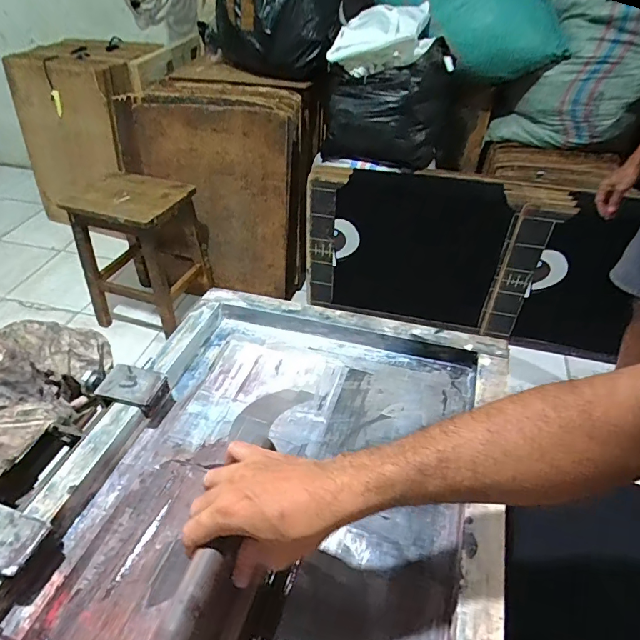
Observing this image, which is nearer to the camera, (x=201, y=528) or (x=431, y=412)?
(x=201, y=528)

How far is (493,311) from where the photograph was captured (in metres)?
1.692

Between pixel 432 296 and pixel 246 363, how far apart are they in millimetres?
1332

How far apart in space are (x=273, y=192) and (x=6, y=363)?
1.224m

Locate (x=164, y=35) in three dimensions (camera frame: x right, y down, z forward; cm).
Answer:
(-75.0, -137.3, 212.5)

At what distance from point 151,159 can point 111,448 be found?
1506 millimetres

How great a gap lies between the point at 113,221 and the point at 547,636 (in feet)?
4.921

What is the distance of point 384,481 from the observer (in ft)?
1.045

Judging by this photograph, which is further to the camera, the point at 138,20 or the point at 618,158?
the point at 138,20

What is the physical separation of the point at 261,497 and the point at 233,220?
1.532 m

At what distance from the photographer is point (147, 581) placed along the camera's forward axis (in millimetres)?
426

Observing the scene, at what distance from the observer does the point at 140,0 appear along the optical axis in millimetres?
2137

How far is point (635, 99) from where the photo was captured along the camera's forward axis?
1569 millimetres

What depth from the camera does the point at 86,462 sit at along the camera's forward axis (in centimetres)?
49.2

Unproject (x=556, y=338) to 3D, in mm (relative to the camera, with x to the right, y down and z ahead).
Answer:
(911, 71, 1703)

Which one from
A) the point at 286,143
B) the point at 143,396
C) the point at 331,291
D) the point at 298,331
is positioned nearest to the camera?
the point at 143,396

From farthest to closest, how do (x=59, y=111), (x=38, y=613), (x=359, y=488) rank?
(x=59, y=111), (x=38, y=613), (x=359, y=488)

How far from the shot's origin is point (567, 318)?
5.425ft

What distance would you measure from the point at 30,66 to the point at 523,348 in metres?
2.500

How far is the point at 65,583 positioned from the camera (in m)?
0.429

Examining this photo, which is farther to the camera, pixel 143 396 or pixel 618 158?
pixel 618 158

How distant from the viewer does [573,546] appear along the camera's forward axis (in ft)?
1.551

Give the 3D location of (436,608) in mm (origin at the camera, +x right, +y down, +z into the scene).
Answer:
(108, 266, 403)
